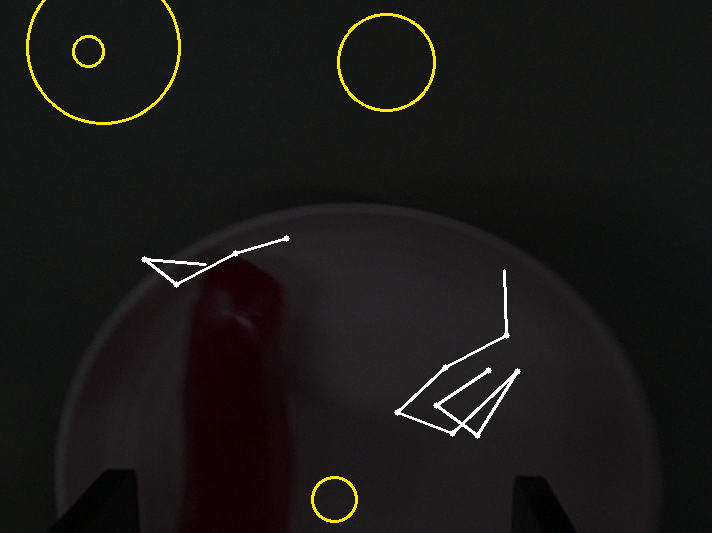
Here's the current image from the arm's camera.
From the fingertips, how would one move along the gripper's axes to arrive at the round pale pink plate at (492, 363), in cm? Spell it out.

right: five centimetres; up: two centimetres; forward: six centimetres

